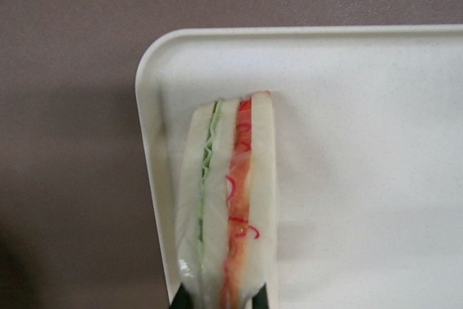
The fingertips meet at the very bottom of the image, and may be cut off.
[request] Is the cream tray @ (392, 200) or the sandwich @ (229, 216) nearer my end effector?
[reply] the sandwich
